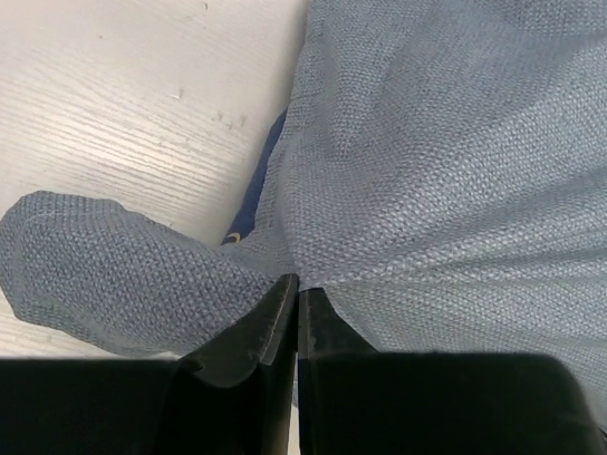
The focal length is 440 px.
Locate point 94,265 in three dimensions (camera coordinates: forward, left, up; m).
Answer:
(0.162, 0.077, -0.014)

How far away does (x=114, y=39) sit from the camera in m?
0.279

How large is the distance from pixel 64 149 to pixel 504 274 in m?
0.260

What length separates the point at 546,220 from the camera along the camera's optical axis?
15.2 cm

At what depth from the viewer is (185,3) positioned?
29.2cm

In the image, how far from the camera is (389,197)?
15.4 cm

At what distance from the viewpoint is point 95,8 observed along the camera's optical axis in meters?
0.274

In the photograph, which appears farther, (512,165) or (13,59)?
(13,59)

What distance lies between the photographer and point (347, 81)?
8.86 inches

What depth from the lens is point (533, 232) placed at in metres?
0.152

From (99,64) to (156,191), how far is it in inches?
3.41

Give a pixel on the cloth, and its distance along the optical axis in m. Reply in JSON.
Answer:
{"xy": [465, 149], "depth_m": 0.158}

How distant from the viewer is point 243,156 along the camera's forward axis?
31.2cm

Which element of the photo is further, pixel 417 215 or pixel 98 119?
pixel 98 119

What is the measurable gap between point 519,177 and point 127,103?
9.45 inches

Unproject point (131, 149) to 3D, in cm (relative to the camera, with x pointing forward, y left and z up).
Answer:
(28.6, 11.1, 5.1)
